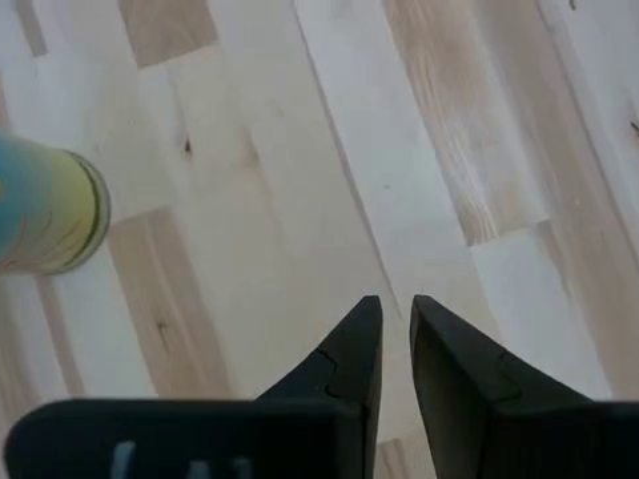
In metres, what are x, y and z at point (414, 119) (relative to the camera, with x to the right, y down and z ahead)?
(0.050, -0.063, 0.224)

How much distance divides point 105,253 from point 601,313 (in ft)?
0.858

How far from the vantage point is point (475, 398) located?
61mm

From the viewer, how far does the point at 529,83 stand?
21.8cm

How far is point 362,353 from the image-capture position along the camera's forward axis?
74mm

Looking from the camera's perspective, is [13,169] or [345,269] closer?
[13,169]

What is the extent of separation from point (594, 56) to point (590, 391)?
0.175 meters

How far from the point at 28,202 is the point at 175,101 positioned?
88 mm

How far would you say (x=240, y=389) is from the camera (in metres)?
0.232

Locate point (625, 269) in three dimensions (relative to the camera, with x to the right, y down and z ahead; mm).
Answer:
(158, 16, 212)

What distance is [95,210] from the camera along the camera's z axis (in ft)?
0.749

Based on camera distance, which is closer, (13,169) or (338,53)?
(13,169)

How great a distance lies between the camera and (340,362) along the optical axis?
71 millimetres

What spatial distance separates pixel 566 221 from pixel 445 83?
3.76 inches

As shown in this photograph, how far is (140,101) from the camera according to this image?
23.8 centimetres

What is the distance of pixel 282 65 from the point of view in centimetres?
23.1

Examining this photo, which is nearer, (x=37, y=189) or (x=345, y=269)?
(x=37, y=189)

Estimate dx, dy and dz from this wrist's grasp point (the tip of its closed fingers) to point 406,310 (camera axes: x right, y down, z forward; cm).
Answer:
(2.6, 1.8, 11.6)

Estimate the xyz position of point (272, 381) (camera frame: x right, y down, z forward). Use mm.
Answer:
(-24, 74, 230)

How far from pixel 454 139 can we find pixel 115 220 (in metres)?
0.184

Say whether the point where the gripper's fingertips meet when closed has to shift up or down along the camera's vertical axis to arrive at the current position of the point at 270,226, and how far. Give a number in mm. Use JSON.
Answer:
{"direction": "up", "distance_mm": 26}

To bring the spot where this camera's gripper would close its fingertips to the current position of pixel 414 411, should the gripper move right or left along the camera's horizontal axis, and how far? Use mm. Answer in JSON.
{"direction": "right", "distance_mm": 31}

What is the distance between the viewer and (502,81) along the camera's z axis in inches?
8.64

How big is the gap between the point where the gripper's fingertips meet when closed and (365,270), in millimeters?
118

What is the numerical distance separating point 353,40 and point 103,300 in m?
0.190
